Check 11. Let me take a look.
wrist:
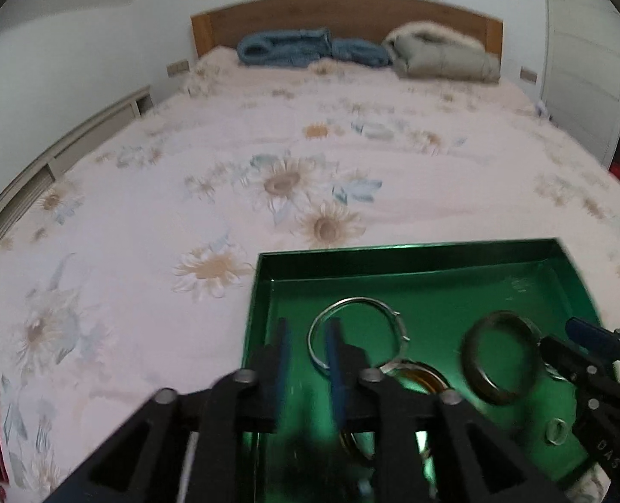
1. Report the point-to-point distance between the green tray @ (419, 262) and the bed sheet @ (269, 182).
8.8 inches
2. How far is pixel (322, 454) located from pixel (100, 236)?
15.2 inches
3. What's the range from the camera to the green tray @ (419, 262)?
8.0 inches
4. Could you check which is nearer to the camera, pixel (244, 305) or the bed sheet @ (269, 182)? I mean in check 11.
pixel (244, 305)
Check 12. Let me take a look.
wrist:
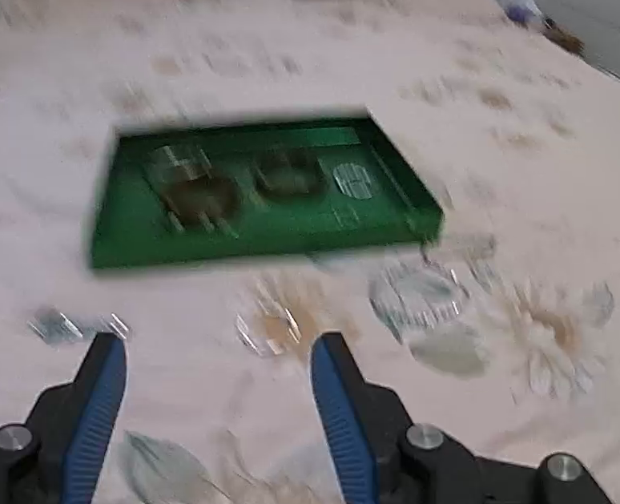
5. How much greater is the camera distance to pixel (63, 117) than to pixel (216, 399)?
12.9 inches
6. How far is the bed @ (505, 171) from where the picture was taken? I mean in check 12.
21.5 inches
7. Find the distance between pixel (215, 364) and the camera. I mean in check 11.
6.8 inches
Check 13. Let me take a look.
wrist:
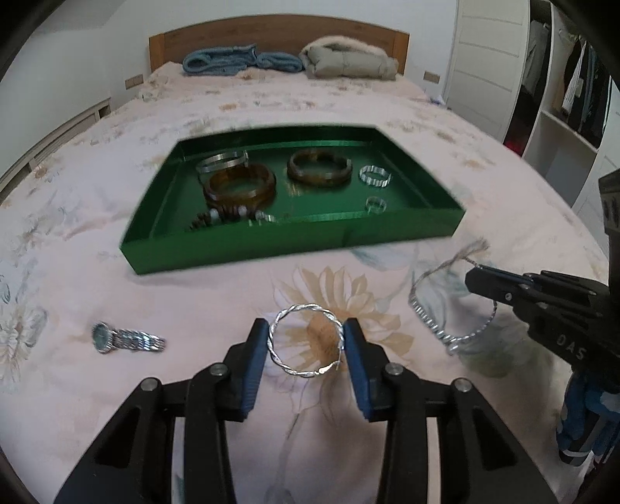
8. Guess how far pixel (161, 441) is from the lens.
1.9 inches
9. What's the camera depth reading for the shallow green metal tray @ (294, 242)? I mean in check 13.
6.7 inches
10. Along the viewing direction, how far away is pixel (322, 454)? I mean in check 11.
4.9 inches
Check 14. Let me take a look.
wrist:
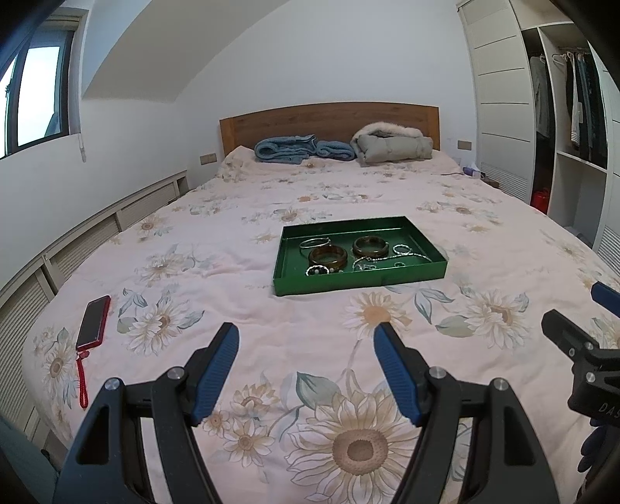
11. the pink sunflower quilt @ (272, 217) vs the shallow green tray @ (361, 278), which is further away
the pink sunflower quilt
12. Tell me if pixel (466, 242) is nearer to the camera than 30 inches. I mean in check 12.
yes
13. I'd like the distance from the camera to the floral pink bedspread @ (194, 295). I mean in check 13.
6.0 inches
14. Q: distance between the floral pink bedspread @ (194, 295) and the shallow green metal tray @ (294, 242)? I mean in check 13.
3.2 inches
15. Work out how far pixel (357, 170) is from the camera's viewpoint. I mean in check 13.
10.8 inches
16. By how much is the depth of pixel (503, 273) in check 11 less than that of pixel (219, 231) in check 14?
18.7 inches
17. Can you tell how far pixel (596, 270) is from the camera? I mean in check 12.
16.1 inches
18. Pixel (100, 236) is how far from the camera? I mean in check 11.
11.7 inches
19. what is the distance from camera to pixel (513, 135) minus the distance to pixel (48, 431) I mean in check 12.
21.7 inches
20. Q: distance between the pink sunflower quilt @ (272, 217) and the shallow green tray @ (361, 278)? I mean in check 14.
16.9 inches
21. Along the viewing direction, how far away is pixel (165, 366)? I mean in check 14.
10.7 inches
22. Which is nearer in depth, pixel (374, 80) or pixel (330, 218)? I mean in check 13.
pixel (330, 218)
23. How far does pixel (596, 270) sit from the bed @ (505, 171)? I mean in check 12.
7.1 inches
